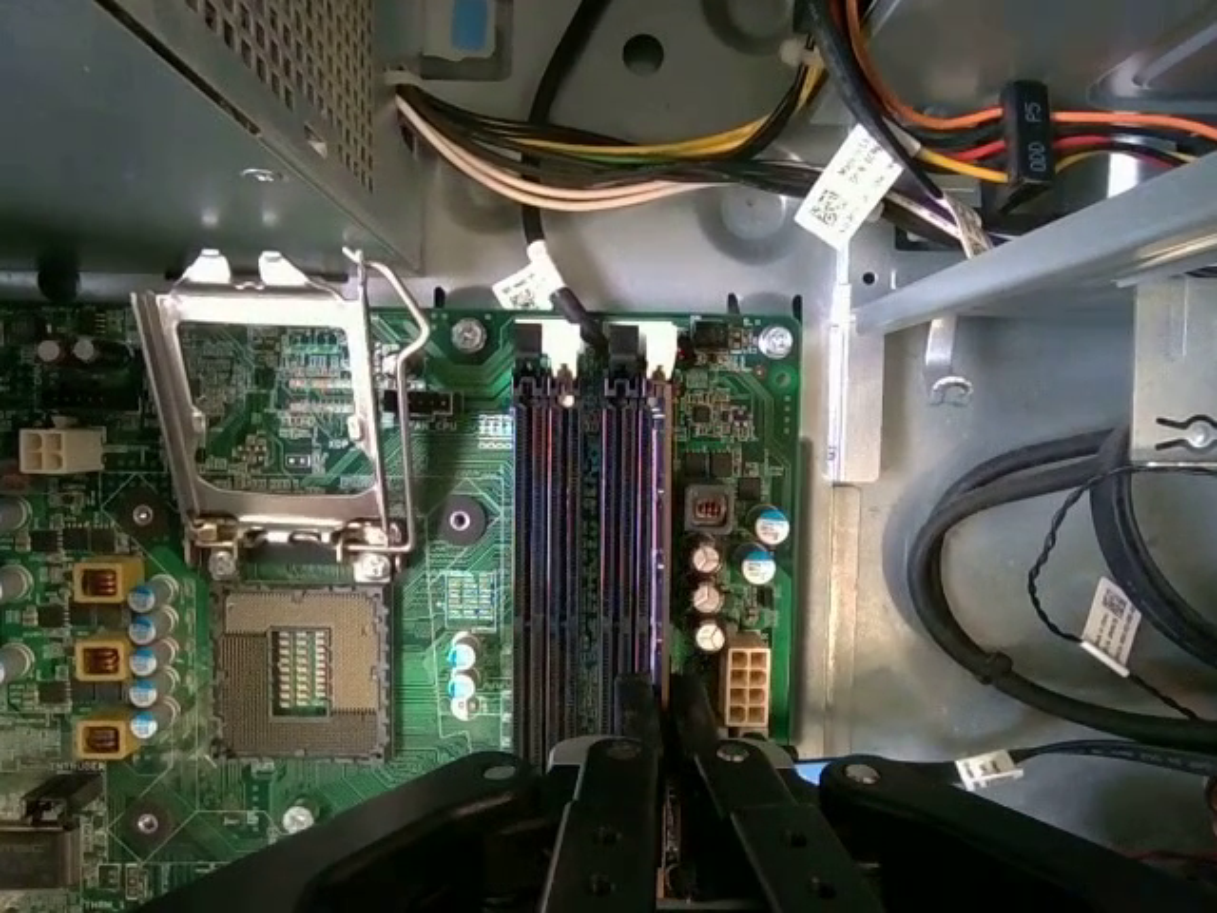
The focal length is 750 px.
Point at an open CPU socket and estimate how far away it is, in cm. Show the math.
Location: (293, 676)
Edge pixels: (215, 673), (386, 673)
Size in pixels = 386 - 215 = 171 px
Real size ≈ 4.0 cm
Distance = focal length · real size / size in pixels = 750 · 4.0 / 171 = 17.5 cm
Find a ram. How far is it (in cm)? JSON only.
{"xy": [658, 569], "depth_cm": 16.4}
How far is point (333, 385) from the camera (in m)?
0.174
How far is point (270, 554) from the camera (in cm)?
17.5
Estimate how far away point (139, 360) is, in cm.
17.2
